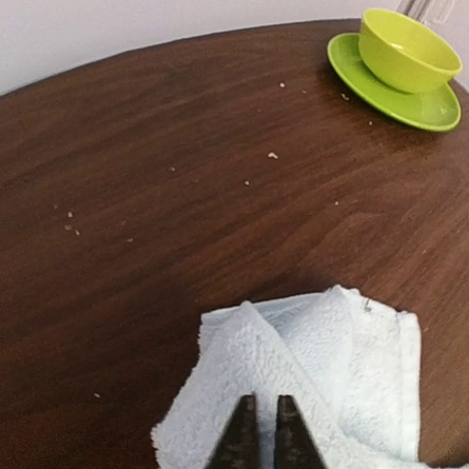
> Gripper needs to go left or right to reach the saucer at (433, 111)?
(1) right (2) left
1
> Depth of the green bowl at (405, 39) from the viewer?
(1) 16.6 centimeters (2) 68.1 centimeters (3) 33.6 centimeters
3
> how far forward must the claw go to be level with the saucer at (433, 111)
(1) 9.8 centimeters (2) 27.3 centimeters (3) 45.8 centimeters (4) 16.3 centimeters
2
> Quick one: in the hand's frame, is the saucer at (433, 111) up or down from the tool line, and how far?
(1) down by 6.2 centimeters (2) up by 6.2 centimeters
2
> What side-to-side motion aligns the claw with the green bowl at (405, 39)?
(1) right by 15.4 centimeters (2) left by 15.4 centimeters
1
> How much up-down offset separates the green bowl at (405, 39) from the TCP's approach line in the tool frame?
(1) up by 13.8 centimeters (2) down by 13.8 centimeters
1
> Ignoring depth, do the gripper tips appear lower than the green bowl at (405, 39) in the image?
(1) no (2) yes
2
